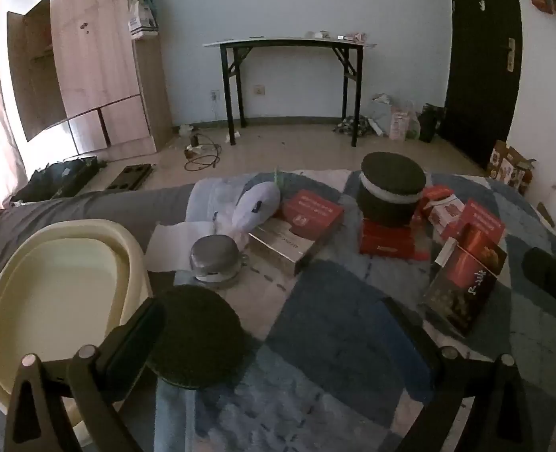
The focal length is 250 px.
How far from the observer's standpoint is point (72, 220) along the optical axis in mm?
280

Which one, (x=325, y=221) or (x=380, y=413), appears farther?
(x=325, y=221)

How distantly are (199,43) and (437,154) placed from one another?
2.00 metres

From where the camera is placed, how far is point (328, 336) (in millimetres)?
181

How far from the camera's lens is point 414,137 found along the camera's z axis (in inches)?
68.33

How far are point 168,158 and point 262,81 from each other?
916 millimetres

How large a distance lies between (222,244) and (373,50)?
2022 mm

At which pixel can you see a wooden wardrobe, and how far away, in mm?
(98,67), 1047 mm

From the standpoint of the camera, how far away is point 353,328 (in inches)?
7.26

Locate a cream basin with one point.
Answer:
(58, 298)

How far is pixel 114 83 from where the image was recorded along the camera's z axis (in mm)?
1160

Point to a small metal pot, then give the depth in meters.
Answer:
[216,260], 0.201 meters

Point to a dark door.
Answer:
(481,59)

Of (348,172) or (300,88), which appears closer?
(348,172)

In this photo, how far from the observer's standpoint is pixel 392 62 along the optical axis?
150.1 centimetres

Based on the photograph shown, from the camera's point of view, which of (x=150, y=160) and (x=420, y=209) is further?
(x=150, y=160)

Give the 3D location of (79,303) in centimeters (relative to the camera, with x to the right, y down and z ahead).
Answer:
(-21.6, 8.4, 19.4)

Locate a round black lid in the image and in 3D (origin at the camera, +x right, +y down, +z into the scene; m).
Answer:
(196,336), at (-0.048, 0.065, 0.128)

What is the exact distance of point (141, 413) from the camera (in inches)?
5.02

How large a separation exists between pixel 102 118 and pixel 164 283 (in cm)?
178.9

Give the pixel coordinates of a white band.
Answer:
(389, 196)

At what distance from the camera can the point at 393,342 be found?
3.19 inches

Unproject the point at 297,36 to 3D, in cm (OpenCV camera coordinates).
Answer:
(16.0, -138.0, 139.6)
